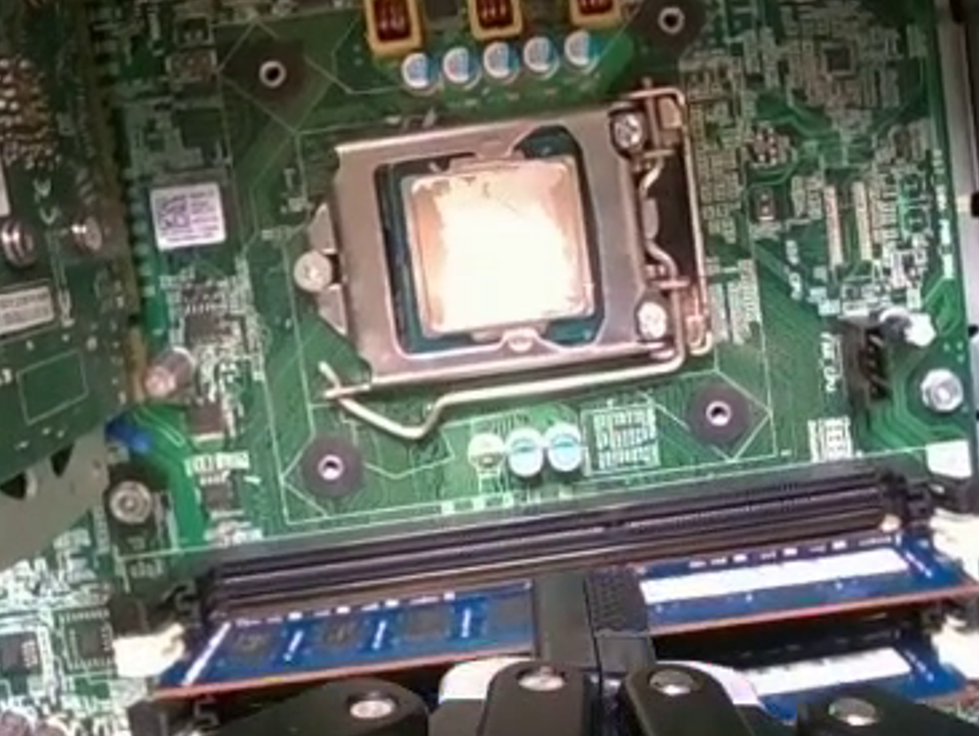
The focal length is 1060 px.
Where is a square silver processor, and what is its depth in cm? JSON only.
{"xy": [501, 255], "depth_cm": 19.5}
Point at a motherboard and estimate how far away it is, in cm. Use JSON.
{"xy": [381, 76], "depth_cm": 19.6}
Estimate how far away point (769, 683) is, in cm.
17.6
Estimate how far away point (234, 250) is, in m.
0.199
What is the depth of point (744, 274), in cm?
20.1
